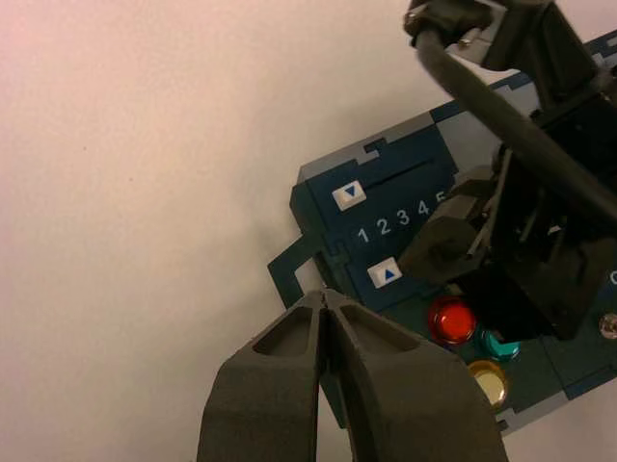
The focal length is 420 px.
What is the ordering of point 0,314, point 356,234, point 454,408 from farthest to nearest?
point 0,314 > point 356,234 > point 454,408

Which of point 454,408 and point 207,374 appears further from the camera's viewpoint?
point 207,374

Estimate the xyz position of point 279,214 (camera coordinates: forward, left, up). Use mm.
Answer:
(363, 26, 15)

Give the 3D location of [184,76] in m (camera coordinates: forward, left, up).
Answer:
(0.368, 0.110, 0.138)

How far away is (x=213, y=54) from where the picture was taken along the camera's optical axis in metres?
0.372

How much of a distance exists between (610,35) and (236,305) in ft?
1.149

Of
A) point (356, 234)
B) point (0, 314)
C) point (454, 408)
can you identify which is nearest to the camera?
point (454, 408)

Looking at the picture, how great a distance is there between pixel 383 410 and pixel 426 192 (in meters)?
0.224

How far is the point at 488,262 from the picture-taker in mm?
147

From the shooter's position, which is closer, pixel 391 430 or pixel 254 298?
pixel 391 430

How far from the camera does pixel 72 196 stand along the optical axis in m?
0.351

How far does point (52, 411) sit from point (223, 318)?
0.159 metres

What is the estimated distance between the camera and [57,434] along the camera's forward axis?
332 millimetres

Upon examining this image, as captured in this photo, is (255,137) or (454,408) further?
(255,137)

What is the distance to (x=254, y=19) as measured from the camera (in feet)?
1.238

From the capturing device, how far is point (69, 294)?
34.3cm

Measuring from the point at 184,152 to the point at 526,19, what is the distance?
285 millimetres

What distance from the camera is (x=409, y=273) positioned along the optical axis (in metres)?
0.261

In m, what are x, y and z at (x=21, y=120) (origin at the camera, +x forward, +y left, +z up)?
(0.354, 0.250, 0.096)

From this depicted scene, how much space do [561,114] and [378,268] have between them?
146mm

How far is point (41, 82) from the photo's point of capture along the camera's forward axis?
358mm

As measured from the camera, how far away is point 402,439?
7.2 cm

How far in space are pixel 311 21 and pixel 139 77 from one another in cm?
16.3
